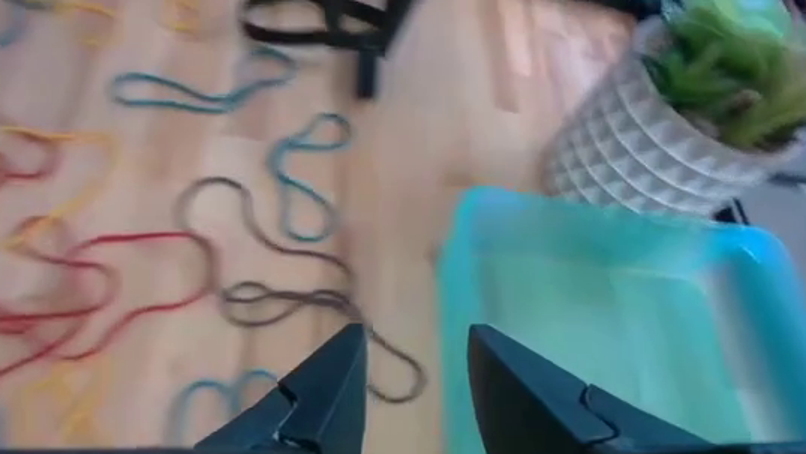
the green plant side relative to gripper (left/right) = right
wrist-cam TCP alignment to the white patterned plant pot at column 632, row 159 = right 6 in; up 0 in
remaining TCP advance to the green plant = 8 in
